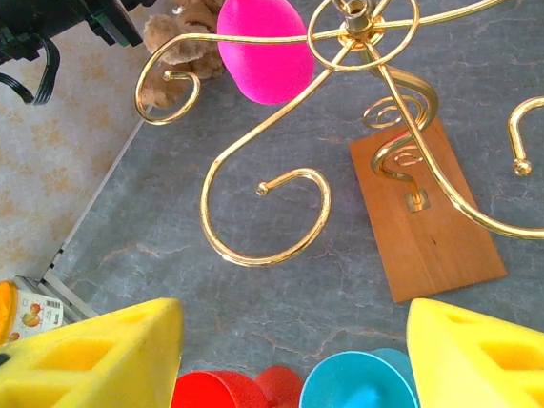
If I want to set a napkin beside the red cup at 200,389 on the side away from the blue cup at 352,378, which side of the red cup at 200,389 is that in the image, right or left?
left
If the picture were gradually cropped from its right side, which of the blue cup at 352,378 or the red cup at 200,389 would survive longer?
the red cup
